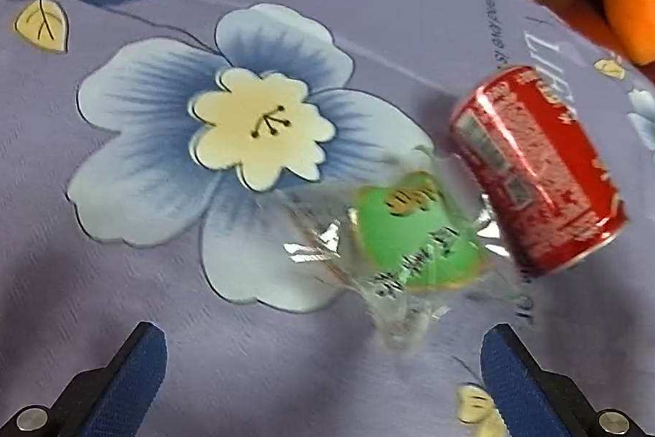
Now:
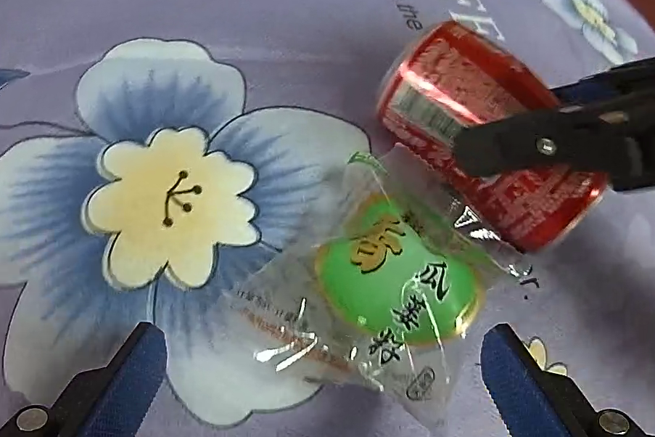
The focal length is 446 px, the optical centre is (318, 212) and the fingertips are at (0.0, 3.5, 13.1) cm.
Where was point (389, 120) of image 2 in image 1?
[455, 134]
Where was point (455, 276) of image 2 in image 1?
[464, 247]
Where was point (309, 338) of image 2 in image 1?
[329, 250]
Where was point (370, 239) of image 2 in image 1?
[406, 192]
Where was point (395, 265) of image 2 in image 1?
[419, 219]
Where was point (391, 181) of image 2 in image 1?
[438, 176]
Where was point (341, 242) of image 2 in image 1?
[381, 188]
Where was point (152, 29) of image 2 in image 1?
[294, 3]
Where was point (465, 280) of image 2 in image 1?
[470, 253]
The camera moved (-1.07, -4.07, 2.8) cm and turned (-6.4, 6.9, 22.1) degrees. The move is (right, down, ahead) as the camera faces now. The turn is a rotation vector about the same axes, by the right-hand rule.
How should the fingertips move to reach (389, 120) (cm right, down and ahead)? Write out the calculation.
Same point in image 1: (455, 134)
Lens distortion: small
Without the rotation = (455, 134) rotated by (6.4, -6.9, -22.1) degrees = (354, 49)
Parallax in y = 49 - 120 = -71 px
Pixels from centre = 49 - 212 = -163 px
Depth = (focal length · move down - pixels from centre · move ahead) / parallax = (446 · (-4.07) - (-163) · 2.8) / (-71) = (-1815.22 - (-456.4)) / (-71) = -1358.82 / (-71) = 19.1 cm
Right of the camera = (x - centre x) · depth / focal length = (389 - 318) · 19.1 / 446 = 3.0 cm
Down from the camera = (y - centre y) · depth / focal length = (120 - 212) · 19.1 / 446 = -3.9 cm
From the fingertips = (right, down, depth) - fingertips = (3.0, -3.9, 19.1) - (0.0, 3.5, 13.1) = (3.0, -7.4, 6.0) cm
Between the fingers? no
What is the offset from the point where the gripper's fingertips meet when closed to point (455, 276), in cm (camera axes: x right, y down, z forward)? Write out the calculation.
Same point in image 1: (464, 247)
Lens distortion: small
Without the rotation = (464, 247) rotated by (6.4, -6.9, -22.1) degrees = (401, 152)
Parallax in y = 152 - 276 = -124 px
Pixels from centre = 152 - 212 = -60 px
Depth = (focal length · move down - pixels from centre · move ahead) / parallax = (446 · (-4.07) - (-60) · 2.8) / (-124) = (-1815.22 - (-168)) / (-124) = -1647.22 / (-124) = 13.3 cm
Right of the camera ≈ 4.3 cm
Down from the camera ≈ 2.0 cm
From the fingertips = (right, down, depth) - fingertips = (4.3, 2.0, 13.3) - (0.0, 3.5, 13.1) = (4.3, -1.5, 0.2) cm
Between the fingers? maybe
